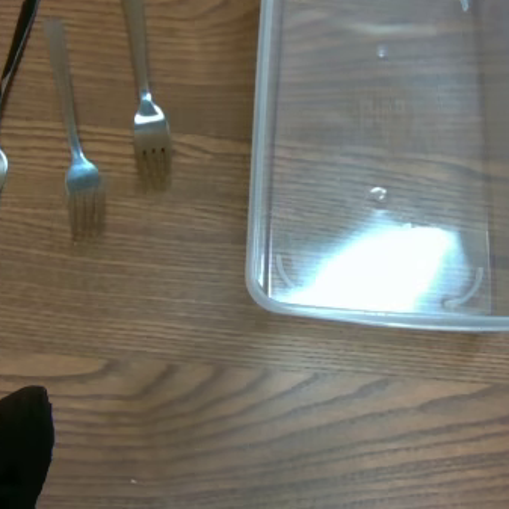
fingers to the metal fork seen at [85, 183] forward along the gripper's axis: 25 centimeters.
fingers to the metal handle seen at [132, 5] forward along the gripper's axis: 35 centimeters.
TCP centering move for the metal handle seen at [132, 5]: Left 12 centimeters, then up 7 centimeters.
